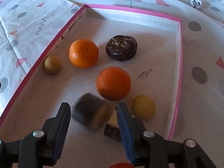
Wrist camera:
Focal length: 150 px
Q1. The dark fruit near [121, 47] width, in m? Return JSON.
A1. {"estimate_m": 0.044}

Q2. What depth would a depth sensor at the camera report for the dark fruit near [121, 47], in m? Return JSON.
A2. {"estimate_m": 0.192}

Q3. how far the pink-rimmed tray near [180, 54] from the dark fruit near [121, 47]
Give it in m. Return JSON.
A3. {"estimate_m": 0.081}

